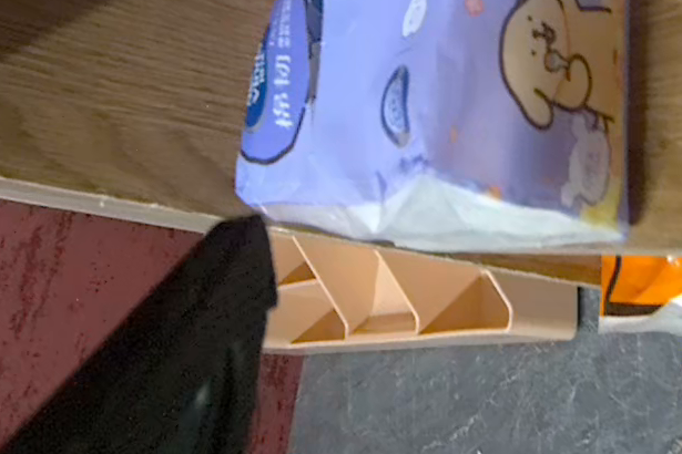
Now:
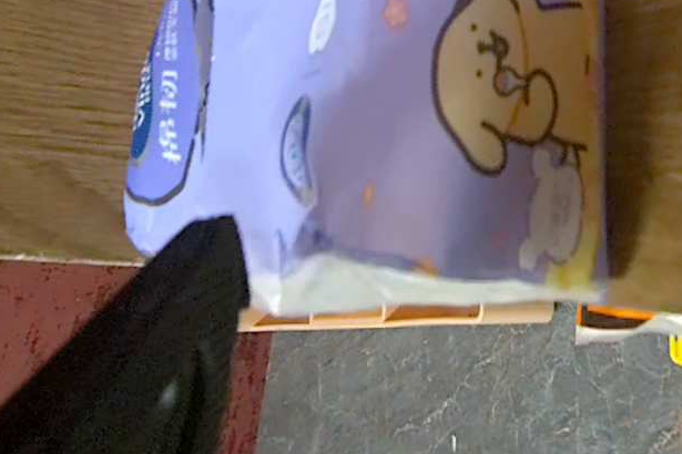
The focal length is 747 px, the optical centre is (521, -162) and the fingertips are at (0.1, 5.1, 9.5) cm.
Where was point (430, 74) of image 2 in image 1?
[498, 51]
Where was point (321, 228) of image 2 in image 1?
[419, 155]
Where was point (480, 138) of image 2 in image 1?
[534, 101]
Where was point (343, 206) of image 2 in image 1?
[434, 141]
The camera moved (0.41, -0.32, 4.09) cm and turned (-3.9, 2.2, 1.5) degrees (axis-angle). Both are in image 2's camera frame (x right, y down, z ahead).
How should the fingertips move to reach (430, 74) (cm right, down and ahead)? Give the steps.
Same point in image 1: (498, 51)
Lens distortion: small
Without the rotation = (498, 51) rotated by (3.9, -2.2, -1.5) degrees = (475, -2)
Disparity in y = -2 - 74 = -76 px
Pixels from centre = -2 - (-162) = 160 px
Depth = (focal length * move down - pixels from centre * move ahead) / disparity = (747 * (-0.32) - 160 * 4.09) / (-76) = (-239.04 - 654.4) / (-76) = -893.44 / (-76) = 11.8 cm
Right of the camera ≈ -1.4 cm
Down from the camera ≈ 3.5 cm
From the fingertips = (right, down, depth) - fingertips = (-1.4, 3.5, 11.8) - (0.1, 5.1, 9.5) = (-1.5, -1.6, 2.3) cm
Between the fingers? no
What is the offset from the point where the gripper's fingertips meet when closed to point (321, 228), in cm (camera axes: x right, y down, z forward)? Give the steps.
Same point in image 1: (419, 155)
Lens distortion: small
Without the rotation = (419, 155) rotated by (3.9, -2.2, -1.5) degrees = (400, 101)
Disparity in y = 101 - 228 = -127 px
Pixels from centre = 101 - (-162) = 263 px
Depth = (focal length * move down - pixels from centre * move ahead) / disparity = (747 * (-0.32) - 263 * 4.09) / (-127) = (-239.04 - 1075.67) / (-127) = -1314.71 / (-127) = 10.4 cm
Right of the camera ≈ -2.8 cm
Down from the camera ≈ 5.1 cm
From the fingertips = (right, down, depth) - fingertips = (-2.8, 5.1, 10.4) - (0.1, 5.1, 9.5) = (-2.9, 0.0, 0.9) cm
Between the fingers? maybe
